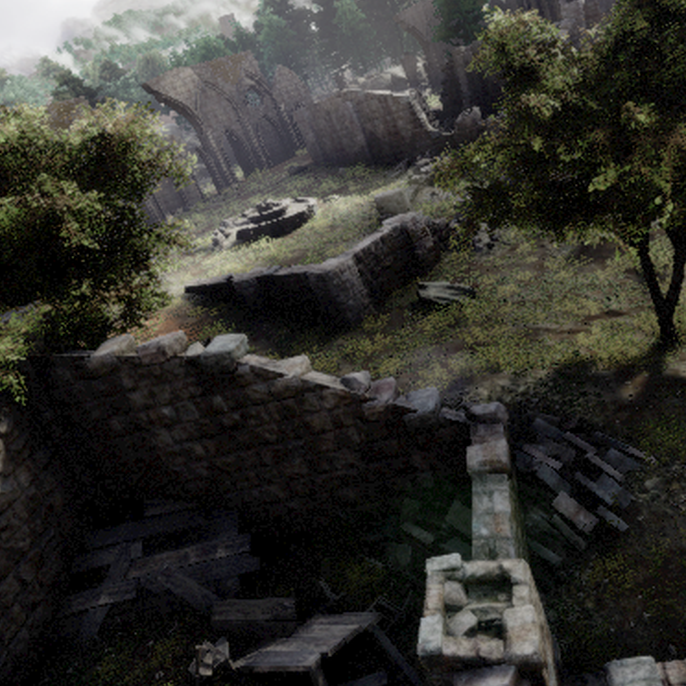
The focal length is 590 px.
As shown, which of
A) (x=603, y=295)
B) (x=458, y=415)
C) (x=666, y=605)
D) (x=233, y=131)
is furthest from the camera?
(x=233, y=131)

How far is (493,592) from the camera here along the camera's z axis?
8.03m

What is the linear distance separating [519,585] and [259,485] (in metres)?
7.03

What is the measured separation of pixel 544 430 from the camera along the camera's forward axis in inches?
534

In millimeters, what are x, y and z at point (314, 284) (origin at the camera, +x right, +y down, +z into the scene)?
(-972, -2266, 22286)

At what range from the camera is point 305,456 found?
13.0 metres

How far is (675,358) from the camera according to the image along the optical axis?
14.9 metres

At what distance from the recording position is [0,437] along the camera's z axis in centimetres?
1292

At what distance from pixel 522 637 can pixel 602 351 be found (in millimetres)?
10399

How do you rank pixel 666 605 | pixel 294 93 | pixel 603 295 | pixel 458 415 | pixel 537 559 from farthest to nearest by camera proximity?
1. pixel 294 93
2. pixel 603 295
3. pixel 458 415
4. pixel 537 559
5. pixel 666 605

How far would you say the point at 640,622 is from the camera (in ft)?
31.9

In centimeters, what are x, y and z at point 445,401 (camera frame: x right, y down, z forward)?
(293, 156, 1658)

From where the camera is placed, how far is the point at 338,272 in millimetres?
21636

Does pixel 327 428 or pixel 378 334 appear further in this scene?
pixel 378 334

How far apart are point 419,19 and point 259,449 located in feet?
197

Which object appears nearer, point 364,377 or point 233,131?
point 364,377

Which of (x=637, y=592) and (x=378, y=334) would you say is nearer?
(x=637, y=592)

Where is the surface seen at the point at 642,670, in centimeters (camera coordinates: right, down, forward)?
(402, 431, 797)

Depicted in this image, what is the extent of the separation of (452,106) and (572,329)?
1377 inches

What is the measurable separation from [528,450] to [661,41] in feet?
31.5

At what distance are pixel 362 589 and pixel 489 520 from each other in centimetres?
359

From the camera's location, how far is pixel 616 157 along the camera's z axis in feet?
36.3

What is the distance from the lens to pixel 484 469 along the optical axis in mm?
10745
